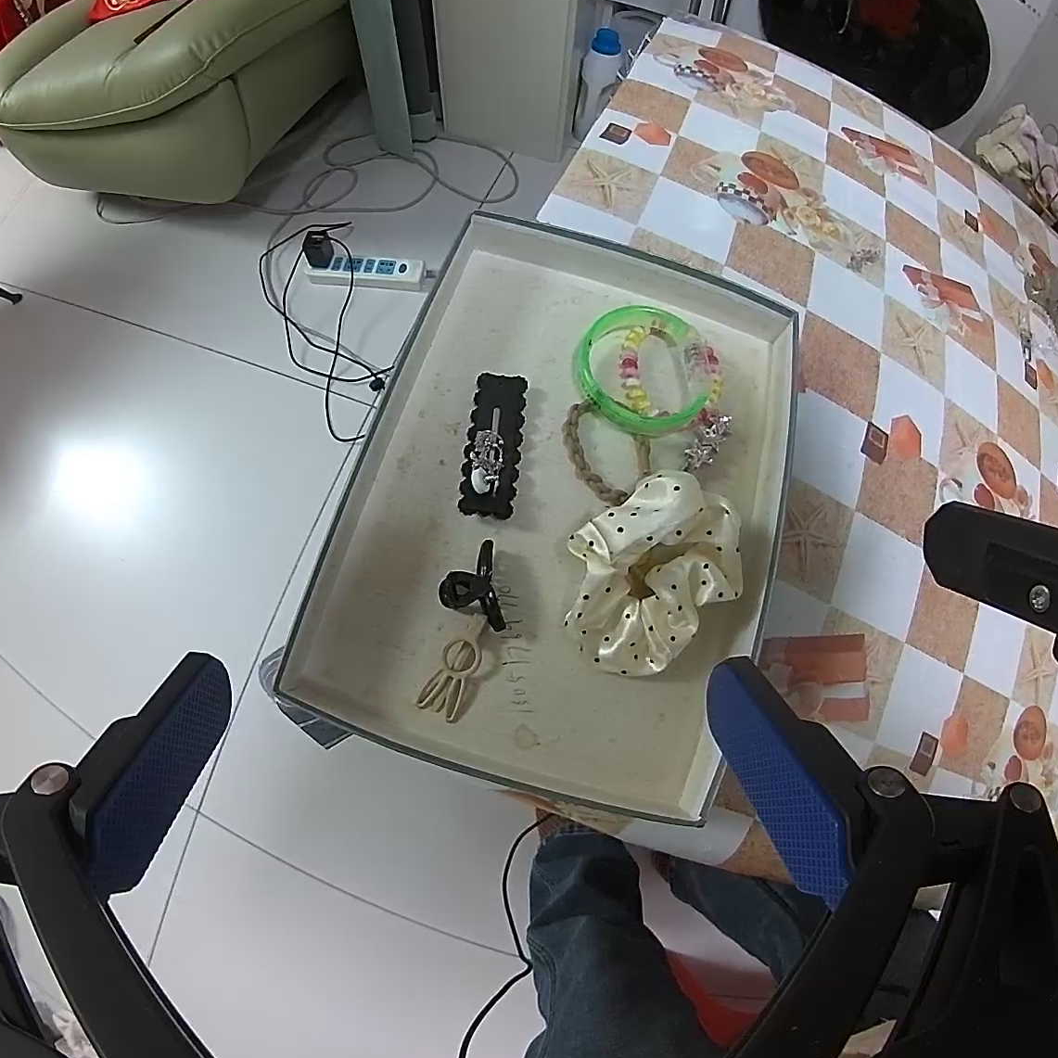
Prompt: The polka-dot scrunchie vs the black barrette, which is nearer the lens?
Response: The nearer one is the polka-dot scrunchie.

Prompt: How far is the beige clip from where the picture was taken in centimeters?
Response: Depth: 26.7 cm.

Prompt: How wide is the polka-dot scrunchie where the fingers would close on it in centimeters?
Response: The polka-dot scrunchie: about 9.6 cm.

Prompt: what is distance between the polka-dot scrunchie at (656, 579) and the beige clip at (450, 681)
Give it in centimeters.
Response: Just about 10.9 cm.

Prompt: Measure the straight-line distance from the black barrette at (493, 445) to the shallow beige tray at (656, 749). Give it in centimeters.
Response: My estimate is 17.7 cm.

